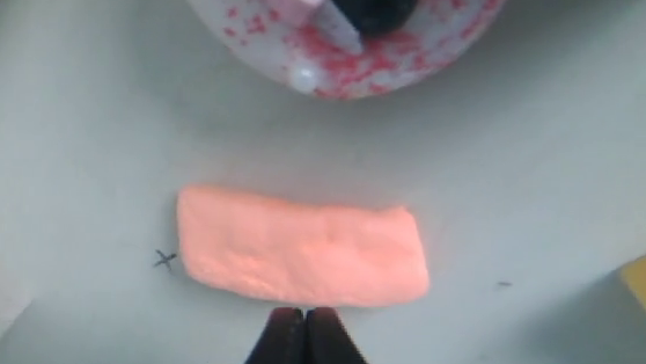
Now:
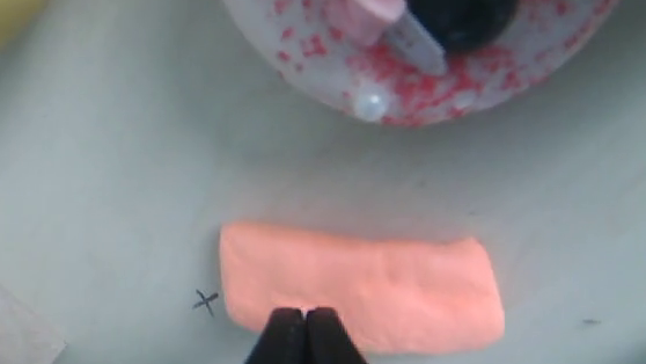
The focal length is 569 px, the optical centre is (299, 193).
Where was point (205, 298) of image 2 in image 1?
[165, 257]
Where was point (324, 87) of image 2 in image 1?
[264, 62]
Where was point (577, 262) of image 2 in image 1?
[492, 229]
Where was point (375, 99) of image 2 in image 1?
[308, 73]
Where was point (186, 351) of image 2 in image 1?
[147, 308]
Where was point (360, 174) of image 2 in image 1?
[306, 146]
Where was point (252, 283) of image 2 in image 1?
[207, 242]
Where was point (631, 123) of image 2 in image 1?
[537, 106]
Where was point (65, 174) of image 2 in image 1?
[35, 138]
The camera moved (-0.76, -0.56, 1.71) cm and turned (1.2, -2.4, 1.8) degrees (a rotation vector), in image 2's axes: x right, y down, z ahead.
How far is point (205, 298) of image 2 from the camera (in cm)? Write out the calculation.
In image 1: (165, 257)
Lens distortion: small
Without the rotation = (165, 257) rotated by (-1.2, 2.4, -1.8) degrees = (192, 272)
Parallax in y = 272 - 298 = -26 px
Pixels from centre = 272 - 193 = 79 px
Depth = (focal length * move down - pixels from centre * move ahead) / parallax = (569 * (-0.56) - 79 * 1.71) / (-26) = (-318.64 - 135.09) / (-26) = -453.73 / (-26) = 17.5 cm
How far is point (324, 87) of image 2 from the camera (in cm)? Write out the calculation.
In image 1: (264, 62)
Lens distortion: small
Without the rotation = (264, 62) rotated by (-1.2, 2.4, -1.8) degrees = (284, 75)
Parallax in x = 284 - 324 = -40 px
Pixels from centre = 284 - 299 = -15 px
Depth = (focal length * move right - pixels from centre * move ahead) / parallax = (569 * (-0.76) - (-15) * 1.71) / (-40) = (-432.44 - (-25.65)) / (-40) = -406.79 / (-40) = 10.2 cm
